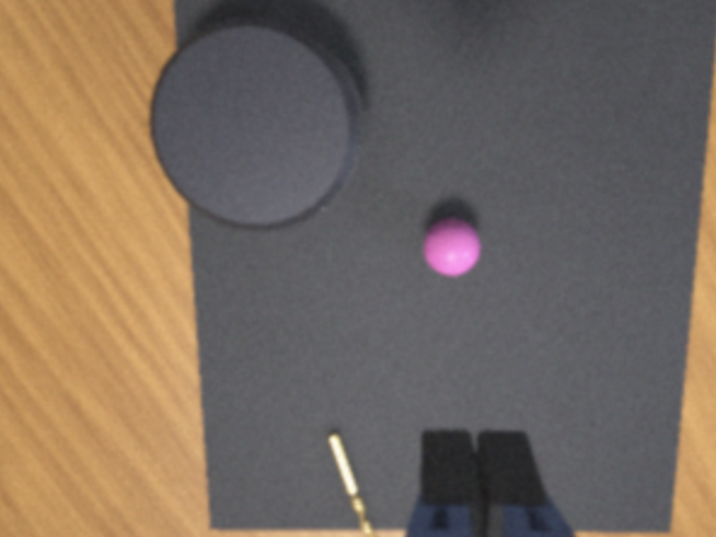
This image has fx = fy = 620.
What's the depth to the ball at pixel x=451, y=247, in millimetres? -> 265 millimetres
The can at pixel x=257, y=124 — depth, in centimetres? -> 25.0 centimetres
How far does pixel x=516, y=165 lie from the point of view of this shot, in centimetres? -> 27.7 centimetres
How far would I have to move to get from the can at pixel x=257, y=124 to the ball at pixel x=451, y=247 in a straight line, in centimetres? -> 9.4 centimetres
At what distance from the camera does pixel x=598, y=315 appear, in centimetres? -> 29.1 centimetres
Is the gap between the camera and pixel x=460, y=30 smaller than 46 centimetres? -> yes
